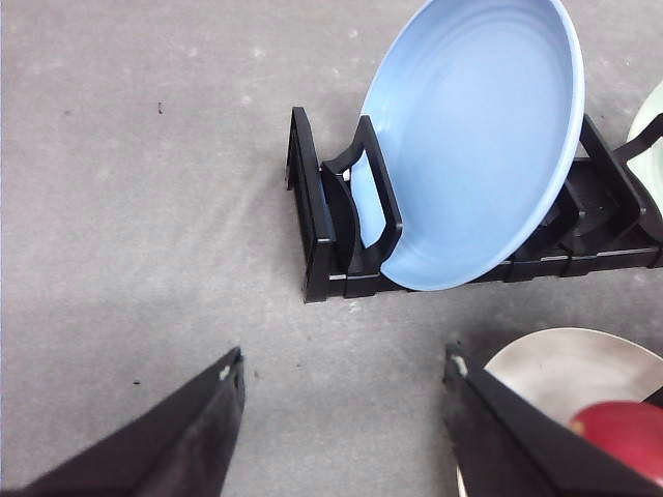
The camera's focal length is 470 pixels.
Order the spot at pixel (559, 236) and the spot at pixel (520, 135) by distance to the camera: which is closest? the spot at pixel (520, 135)
Order the spot at pixel (544, 328) and the spot at pixel (518, 400) by distance to the camera: which is closest? the spot at pixel (518, 400)
Please tell me the depth of the spot at pixel (584, 377) as seen from the camera. No need to be exact. 34 centimetres
depth from camera for the spot at pixel (101, 211)
No need to be exact. 36 centimetres
